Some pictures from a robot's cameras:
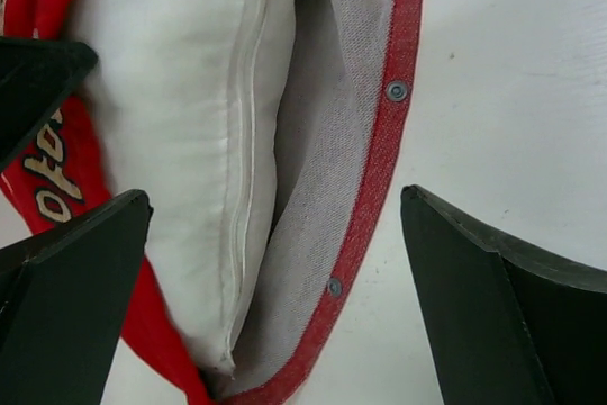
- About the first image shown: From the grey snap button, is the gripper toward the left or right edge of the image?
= left
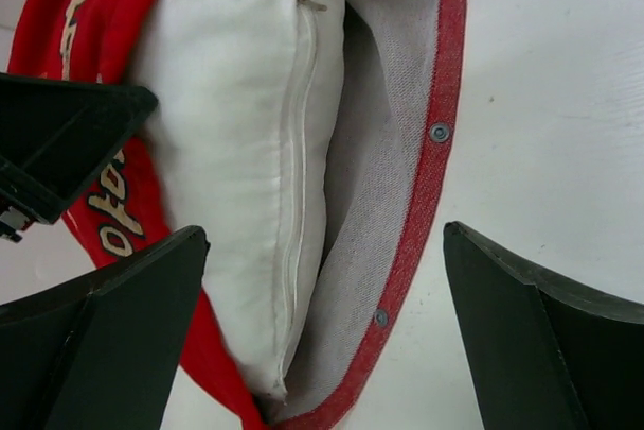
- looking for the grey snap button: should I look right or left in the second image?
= right
